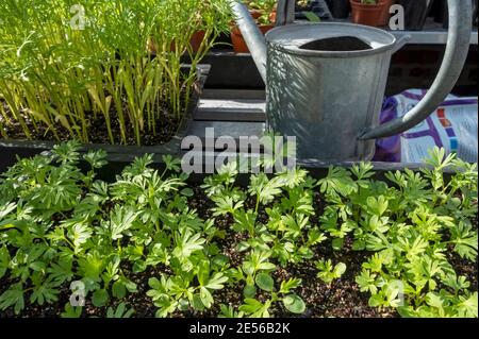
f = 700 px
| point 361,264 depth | 0.89 m |
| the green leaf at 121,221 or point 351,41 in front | the green leaf at 121,221 |
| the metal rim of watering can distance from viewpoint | 0.95 m |
